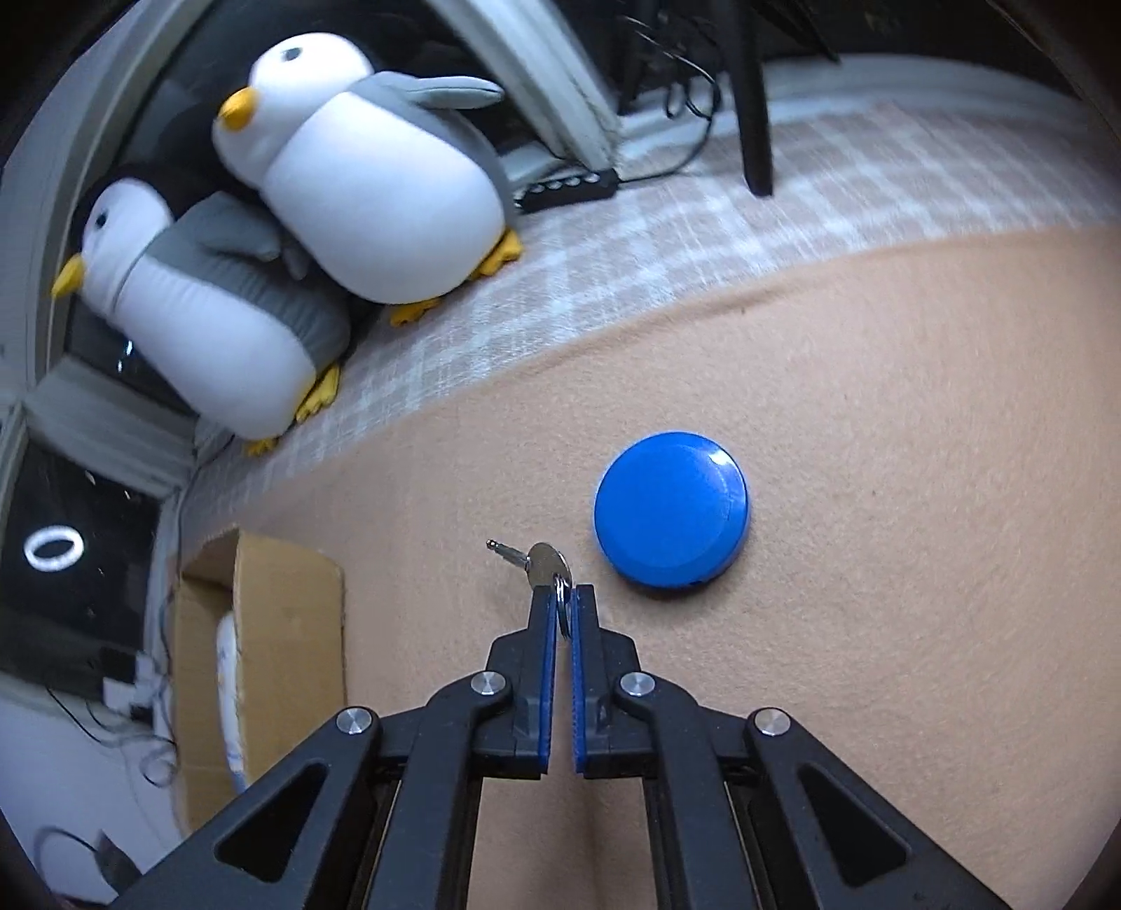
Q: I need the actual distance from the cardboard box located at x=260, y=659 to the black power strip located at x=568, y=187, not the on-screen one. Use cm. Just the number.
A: 30.8
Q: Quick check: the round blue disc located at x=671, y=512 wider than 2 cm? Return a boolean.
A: True
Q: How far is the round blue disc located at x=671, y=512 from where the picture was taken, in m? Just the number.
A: 0.128
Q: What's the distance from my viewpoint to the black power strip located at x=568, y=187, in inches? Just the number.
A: 8.9
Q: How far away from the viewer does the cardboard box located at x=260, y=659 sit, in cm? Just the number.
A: 14.4
